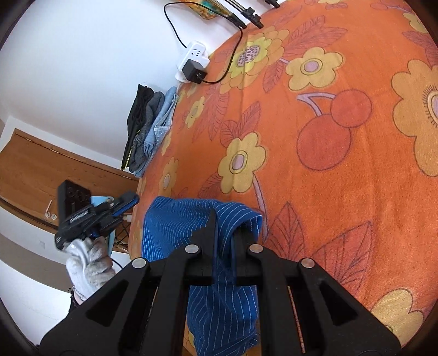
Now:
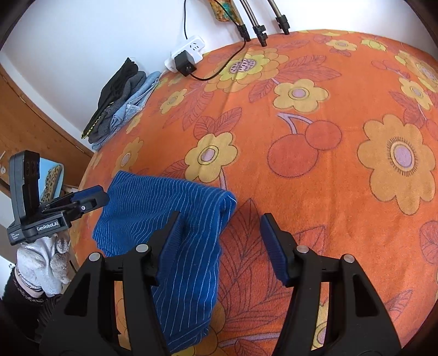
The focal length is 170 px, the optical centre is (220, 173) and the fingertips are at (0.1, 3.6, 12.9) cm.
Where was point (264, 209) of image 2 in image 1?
[304, 212]
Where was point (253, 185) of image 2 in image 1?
[288, 187]
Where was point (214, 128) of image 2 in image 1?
[238, 131]
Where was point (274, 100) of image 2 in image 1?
[289, 82]
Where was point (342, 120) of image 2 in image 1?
[367, 84]
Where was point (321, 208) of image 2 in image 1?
[364, 201]
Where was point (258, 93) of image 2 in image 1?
[271, 80]
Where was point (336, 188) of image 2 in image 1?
[378, 171]
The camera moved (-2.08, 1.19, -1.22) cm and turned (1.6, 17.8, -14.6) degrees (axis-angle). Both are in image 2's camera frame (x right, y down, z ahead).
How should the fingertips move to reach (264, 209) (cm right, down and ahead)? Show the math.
In image 1: (304, 212)
Lens distortion: too large to triangulate
Estimated depth ≈ 13.1 cm
Right of the camera ≈ 3.6 cm
Down from the camera ≈ 2.9 cm
From the fingertips = (right, down, depth) - fingertips = (3.6, 2.9, 13.1) - (0.1, 3.6, 12.9) = (3.5, -0.7, 0.2) cm
Between the fingers? maybe
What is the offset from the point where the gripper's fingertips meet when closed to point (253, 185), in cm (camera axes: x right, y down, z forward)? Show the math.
In image 1: (288, 187)
Lens distortion: too large to triangulate
Estimated depth ≈ 14.7 cm
Right of the camera = (x - centre x) · depth / focal length = (253 - 220) · 14.7 / 170 = 2.9 cm
Down from the camera = (y - centre y) · depth / focal length = (185 - 173) · 14.7 / 170 = 1.0 cm
From the fingertips = (right, down, depth) - fingertips = (2.9, 1.0, 14.7) - (0.1, 3.6, 12.9) = (2.8, -2.6, 1.8) cm
Between the fingers? no
